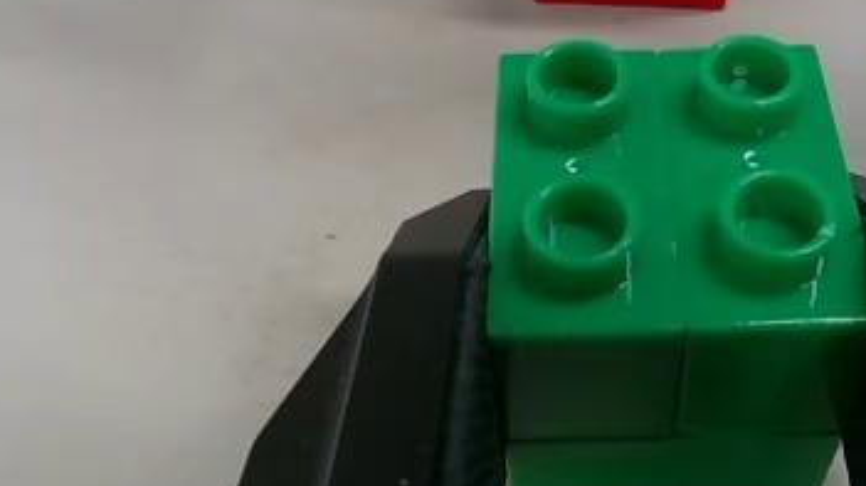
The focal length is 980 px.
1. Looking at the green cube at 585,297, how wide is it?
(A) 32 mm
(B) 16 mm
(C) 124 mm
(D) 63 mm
B
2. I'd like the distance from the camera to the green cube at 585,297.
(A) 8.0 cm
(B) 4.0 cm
A
